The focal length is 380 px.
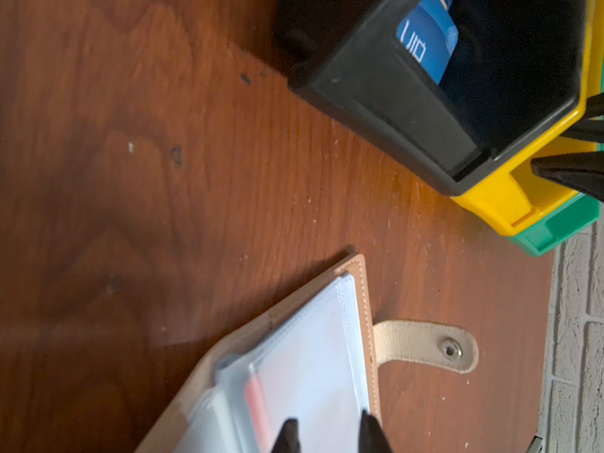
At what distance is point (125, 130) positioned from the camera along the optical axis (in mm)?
98

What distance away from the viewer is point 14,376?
8.5 centimetres

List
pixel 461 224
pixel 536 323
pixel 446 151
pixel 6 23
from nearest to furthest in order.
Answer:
pixel 6 23 → pixel 446 151 → pixel 461 224 → pixel 536 323

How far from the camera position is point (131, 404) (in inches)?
4.05

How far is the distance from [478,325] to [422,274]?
0.462 feet

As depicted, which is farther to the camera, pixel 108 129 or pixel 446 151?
pixel 446 151

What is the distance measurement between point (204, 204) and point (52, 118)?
0.042m

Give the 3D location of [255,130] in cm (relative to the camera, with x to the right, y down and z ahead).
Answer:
(-1.5, -3.0, 12.9)

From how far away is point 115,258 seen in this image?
0.322 feet

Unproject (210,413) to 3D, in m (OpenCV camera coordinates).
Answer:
(-0.026, 0.051, 0.114)

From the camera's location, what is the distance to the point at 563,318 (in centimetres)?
68.2

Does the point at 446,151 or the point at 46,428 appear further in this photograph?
the point at 446,151

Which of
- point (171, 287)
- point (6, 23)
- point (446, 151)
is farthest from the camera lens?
point (446, 151)

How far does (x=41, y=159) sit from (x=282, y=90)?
0.255 feet

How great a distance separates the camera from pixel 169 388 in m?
0.111

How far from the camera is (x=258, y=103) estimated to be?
12.9cm

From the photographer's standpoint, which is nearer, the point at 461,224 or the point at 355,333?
the point at 355,333

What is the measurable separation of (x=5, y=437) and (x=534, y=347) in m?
0.666

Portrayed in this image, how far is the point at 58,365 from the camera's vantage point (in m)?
0.090

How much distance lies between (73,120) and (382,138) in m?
0.091

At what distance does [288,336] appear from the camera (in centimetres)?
13.5

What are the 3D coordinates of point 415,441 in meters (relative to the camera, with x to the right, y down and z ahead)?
(0.075, 0.130, 0.241)

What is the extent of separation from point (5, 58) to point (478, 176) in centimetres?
17.4
